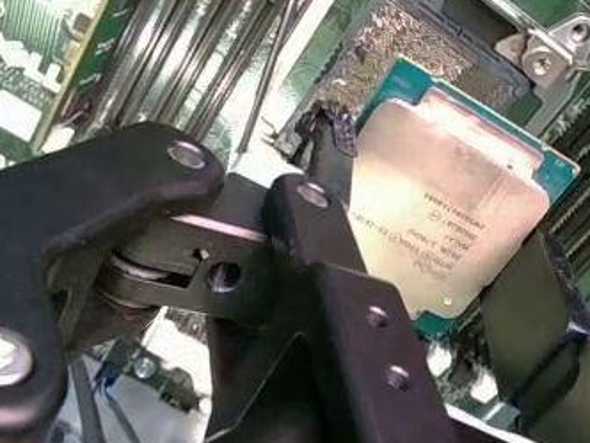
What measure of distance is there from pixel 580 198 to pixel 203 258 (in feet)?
0.483

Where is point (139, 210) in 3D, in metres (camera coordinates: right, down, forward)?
(-0.020, -0.001, 0.097)

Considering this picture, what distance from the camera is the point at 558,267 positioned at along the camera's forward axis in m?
0.138

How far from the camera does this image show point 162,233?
0.104 meters

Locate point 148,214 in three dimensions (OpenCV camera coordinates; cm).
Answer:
(-2.0, -0.1, 9.9)

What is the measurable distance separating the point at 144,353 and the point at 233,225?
0.557 ft

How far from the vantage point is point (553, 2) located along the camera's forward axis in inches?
7.45

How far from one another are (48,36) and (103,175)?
0.132 metres

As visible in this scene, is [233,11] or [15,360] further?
[233,11]

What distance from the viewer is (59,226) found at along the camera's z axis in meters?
0.085

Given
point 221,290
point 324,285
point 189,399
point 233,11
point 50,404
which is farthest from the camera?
point 189,399

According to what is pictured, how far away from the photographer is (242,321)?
114 mm

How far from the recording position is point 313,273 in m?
0.093

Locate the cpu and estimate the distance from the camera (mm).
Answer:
[443,217], 150 mm

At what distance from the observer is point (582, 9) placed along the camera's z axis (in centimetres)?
18.9

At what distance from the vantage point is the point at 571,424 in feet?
0.346

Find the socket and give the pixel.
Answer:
[407, 57]

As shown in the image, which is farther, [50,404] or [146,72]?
[146,72]

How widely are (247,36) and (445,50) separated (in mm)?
55
